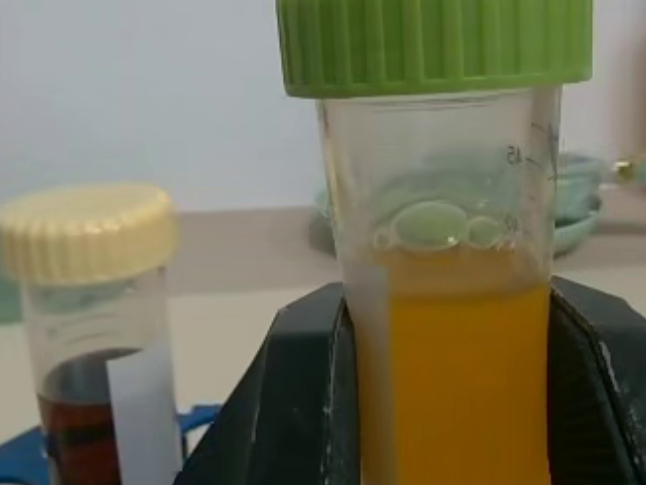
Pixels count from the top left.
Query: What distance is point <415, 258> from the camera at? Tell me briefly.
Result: Somewhere near 8.3 centimeters.
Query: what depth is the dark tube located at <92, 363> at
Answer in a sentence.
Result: The camera is 16.2 centimeters from the dark tube located at <92, 363>.
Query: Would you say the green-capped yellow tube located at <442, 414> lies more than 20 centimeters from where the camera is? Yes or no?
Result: no
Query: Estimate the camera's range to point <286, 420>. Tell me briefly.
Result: Roughly 6.9 centimeters from the viewpoint.
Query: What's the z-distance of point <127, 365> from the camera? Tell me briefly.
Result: Approximately 16.5 centimeters.
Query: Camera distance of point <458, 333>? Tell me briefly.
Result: 8.3 centimeters.
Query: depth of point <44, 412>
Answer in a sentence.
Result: It's roughly 16.9 centimeters from the lens.
